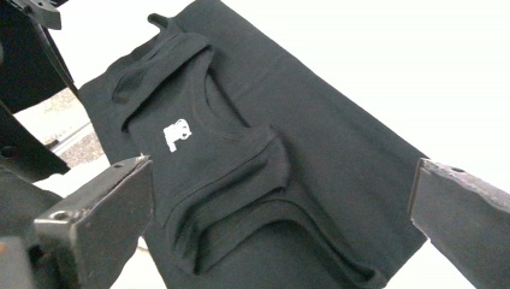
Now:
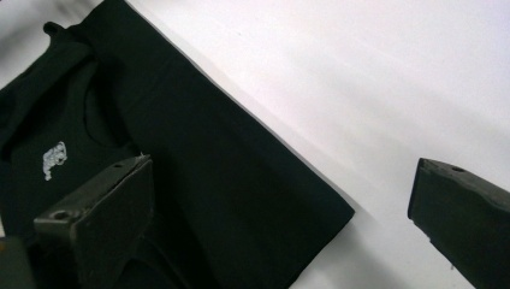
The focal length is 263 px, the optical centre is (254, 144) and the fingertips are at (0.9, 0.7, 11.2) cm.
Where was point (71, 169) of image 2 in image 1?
[198, 143]
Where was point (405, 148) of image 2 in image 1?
out of view
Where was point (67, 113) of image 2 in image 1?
[186, 95]
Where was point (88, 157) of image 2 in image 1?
[219, 134]
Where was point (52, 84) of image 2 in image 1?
[176, 68]
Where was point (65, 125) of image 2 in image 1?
[185, 105]
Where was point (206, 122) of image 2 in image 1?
[322, 112]
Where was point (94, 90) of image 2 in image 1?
[210, 76]
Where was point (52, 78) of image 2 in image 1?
[176, 63]
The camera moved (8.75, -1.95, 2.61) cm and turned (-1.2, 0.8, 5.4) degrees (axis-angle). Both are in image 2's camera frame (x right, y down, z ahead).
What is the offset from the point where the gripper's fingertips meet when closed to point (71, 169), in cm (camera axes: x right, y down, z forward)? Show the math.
In image 1: (198, 143)
Lens distortion: small
Corrected for the turn = (198, 143) rotated by (1.2, -0.8, -5.4) degrees = (194, 143)
Parallax in x = 194 - 71 = 123 px
Pixels from centre = 194 - 254 = -60 px
Depth = (focal length * move right - pixels from centre * move ahead) / parallax = (263 * 8.75 - (-60) * 2.61) / 123 = (2301.25 - (-156.6)) / 123 = 2457.85 / 123 = 20.0 cm
Right of the camera: about -14.1 cm
Down from the camera: about 1.9 cm
Offset = (right, down, depth) - fingertips = (-14.1, 1.9, 20.0) - (0.9, 0.7, 11.2) = (-15.0, 1.2, 8.8) cm
Between the fingers? no
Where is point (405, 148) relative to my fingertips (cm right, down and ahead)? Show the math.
In image 1: out of view, so can't triangulate
Depth by eye: about 15.5 cm
Right of the camera = (x - centre x) * depth / focal length = (405 - 254) * 15.5 / 263 = 8.9 cm
Down from the camera = (y - centre y) * depth / focal length = (148 - 144) * 15.5 / 263 = 0.2 cm
Offset = (right, down, depth) - fingertips = (8.9, 0.2, 15.5) - (0.9, 0.7, 11.2) = (8.0, -0.5, 4.3) cm
Between the fingers? no
